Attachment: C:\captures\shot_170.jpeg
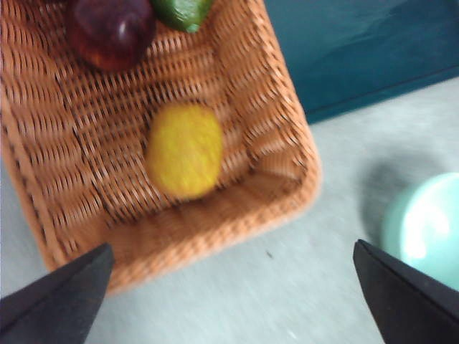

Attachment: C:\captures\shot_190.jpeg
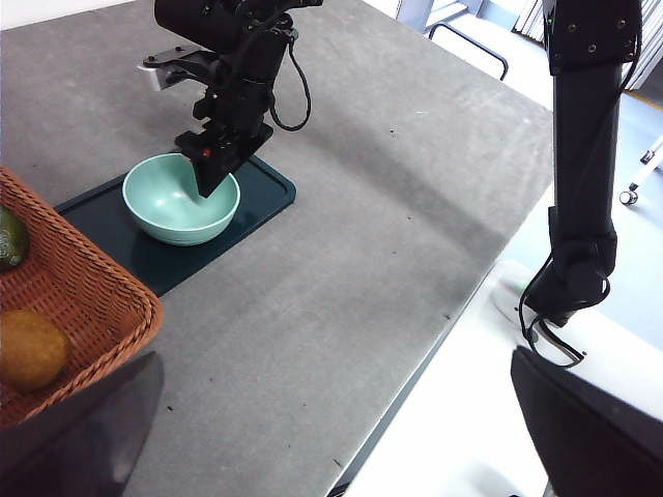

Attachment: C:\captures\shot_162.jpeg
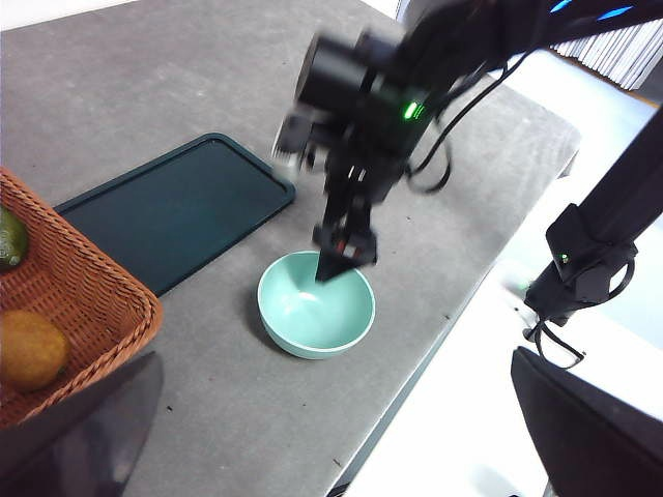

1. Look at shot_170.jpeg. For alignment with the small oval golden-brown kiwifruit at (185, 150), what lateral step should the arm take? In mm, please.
Left: 36mm.
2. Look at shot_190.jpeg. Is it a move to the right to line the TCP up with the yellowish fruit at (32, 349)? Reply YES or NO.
NO.
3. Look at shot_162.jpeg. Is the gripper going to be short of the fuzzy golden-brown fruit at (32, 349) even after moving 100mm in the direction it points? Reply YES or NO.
YES.
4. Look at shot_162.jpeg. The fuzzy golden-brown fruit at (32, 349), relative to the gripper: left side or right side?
Left.
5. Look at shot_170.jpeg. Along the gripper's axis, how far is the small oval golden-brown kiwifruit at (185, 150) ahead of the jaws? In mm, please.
116mm.
